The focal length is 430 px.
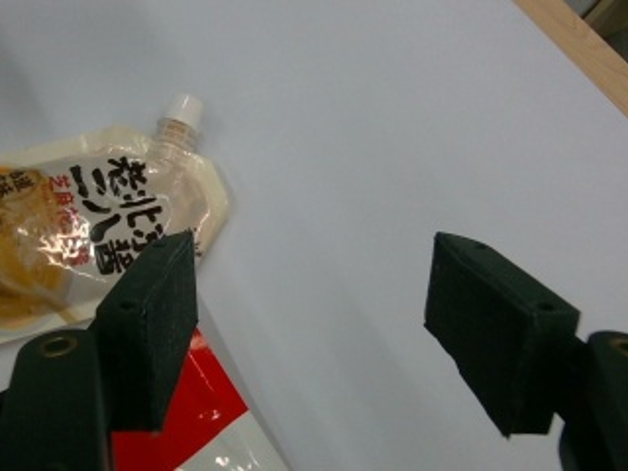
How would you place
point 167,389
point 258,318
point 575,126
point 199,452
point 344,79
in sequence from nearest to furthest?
point 167,389, point 199,452, point 258,318, point 344,79, point 575,126

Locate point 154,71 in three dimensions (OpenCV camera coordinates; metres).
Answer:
(-0.093, -0.096, 0.241)

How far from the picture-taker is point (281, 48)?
0.893 feet

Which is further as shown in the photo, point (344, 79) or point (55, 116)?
point (344, 79)

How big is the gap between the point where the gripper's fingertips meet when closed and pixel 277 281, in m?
0.10

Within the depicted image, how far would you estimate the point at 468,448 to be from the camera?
0.20 meters

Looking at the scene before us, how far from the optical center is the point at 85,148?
20.7 cm

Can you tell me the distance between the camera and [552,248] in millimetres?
257

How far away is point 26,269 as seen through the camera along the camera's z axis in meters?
0.17

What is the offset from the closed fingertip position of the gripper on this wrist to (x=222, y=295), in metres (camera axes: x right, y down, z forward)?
(-0.042, 0.022, 0.086)

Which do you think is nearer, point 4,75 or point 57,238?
point 57,238

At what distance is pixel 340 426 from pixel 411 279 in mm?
82

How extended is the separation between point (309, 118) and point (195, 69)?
0.07m

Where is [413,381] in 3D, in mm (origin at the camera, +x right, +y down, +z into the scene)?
(46, 69, 205)

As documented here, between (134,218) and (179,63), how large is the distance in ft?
0.36

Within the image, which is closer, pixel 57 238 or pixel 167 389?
pixel 167 389

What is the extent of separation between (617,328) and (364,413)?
15.4cm

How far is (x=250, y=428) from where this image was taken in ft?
0.57

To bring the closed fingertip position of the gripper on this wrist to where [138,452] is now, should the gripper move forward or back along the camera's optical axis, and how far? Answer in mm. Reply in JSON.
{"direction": "forward", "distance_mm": 35}

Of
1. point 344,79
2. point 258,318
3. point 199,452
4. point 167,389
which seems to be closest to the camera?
point 167,389

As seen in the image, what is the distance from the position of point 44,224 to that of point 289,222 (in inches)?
4.51

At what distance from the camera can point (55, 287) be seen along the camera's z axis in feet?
0.56

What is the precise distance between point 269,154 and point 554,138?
0.19 m

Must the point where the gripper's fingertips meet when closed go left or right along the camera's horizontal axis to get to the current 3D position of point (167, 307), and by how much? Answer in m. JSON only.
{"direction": "left", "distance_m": 0.027}

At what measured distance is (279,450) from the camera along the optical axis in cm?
17.8

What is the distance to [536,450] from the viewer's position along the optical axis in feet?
0.68

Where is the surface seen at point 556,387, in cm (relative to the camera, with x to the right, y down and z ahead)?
(4.1, 2.6, 7.7)
